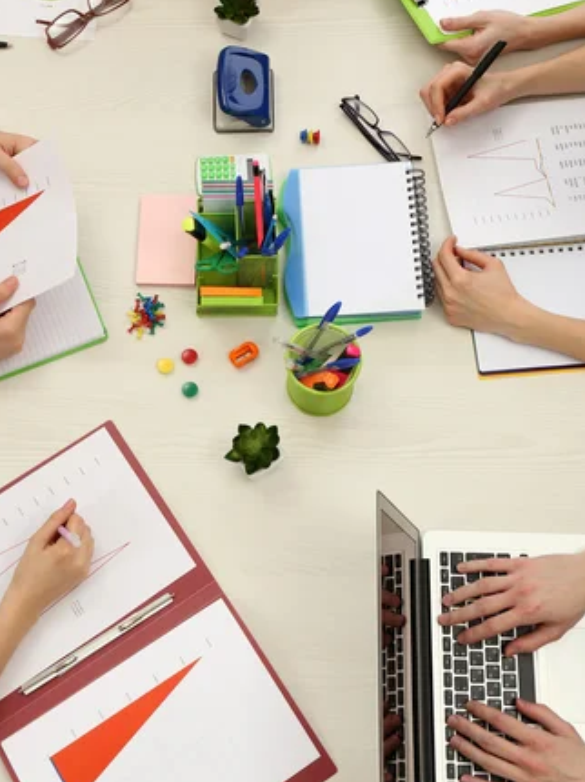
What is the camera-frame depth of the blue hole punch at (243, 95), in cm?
114.2
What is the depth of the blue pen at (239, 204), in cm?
93.6
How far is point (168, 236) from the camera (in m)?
1.09
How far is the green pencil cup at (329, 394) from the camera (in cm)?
97.9
